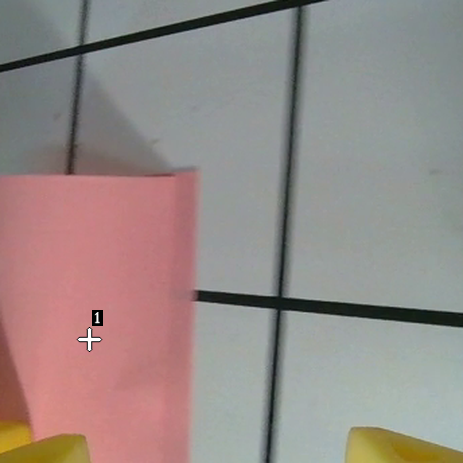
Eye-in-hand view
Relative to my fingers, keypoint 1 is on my left.
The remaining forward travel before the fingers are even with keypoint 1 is 11 cm.
